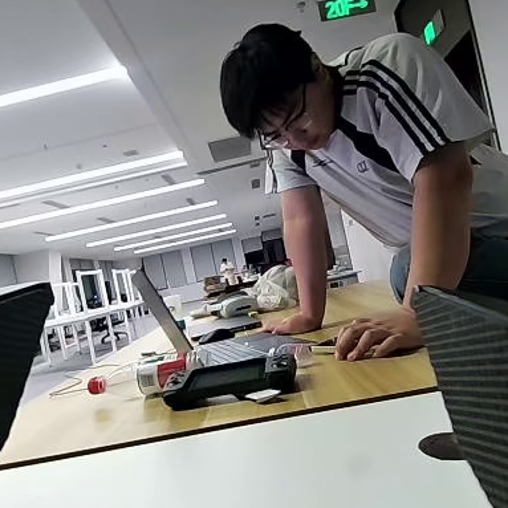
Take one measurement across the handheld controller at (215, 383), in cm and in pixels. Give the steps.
Physical size ≈ 19.5 cm
Edge pixels: (164, 392), (294, 370)
Size in the image = sqrt((294 - 164)^2 + (392 - 370)^2) = 132 px
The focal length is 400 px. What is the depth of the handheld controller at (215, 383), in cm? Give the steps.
Depth = focal length * physical size / size in the image = 400 * 19.5 / 132 = 59.1 cm
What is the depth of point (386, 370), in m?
0.56
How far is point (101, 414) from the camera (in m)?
0.64
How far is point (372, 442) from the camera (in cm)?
36.6
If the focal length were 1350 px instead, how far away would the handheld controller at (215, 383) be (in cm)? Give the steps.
Depth = focal length * physical size / size in the image = 1350 * 19.5 / 132 = 199.4 cm
